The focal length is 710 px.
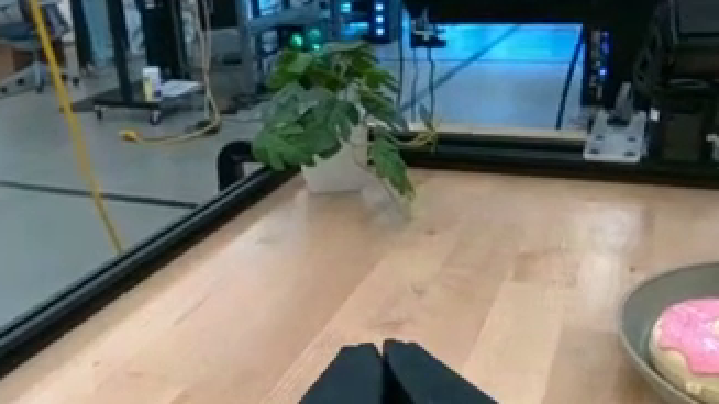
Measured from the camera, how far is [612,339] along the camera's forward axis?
445 mm

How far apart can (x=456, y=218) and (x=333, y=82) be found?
0.181 meters

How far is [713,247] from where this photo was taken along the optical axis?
0.566 metres

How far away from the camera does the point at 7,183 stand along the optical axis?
3.571m

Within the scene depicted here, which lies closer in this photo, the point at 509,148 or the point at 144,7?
the point at 509,148

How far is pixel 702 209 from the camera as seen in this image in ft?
2.085

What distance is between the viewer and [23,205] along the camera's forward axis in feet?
10.656

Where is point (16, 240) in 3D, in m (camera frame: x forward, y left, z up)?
(2.844, 1.422, -0.159)

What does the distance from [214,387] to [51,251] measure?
8.450 feet

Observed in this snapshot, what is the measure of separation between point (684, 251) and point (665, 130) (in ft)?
0.561

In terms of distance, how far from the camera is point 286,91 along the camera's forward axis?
0.691 m

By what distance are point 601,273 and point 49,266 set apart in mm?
2472

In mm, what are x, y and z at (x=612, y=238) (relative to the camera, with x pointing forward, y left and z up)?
(589, -203, -30)

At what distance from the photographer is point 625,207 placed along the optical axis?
0.650 meters

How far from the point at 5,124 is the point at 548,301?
4958mm

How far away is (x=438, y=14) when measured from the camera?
1.358 meters

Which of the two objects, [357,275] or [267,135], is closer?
[357,275]

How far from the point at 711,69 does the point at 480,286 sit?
0.306 metres

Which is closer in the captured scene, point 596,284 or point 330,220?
point 596,284

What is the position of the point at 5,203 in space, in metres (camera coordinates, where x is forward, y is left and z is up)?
(3.295, 1.699, -0.005)

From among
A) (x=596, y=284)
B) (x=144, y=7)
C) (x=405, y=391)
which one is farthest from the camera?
(x=144, y=7)

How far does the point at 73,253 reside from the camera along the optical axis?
2696mm

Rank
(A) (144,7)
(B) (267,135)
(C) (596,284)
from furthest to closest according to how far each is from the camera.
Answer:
(A) (144,7) → (B) (267,135) → (C) (596,284)
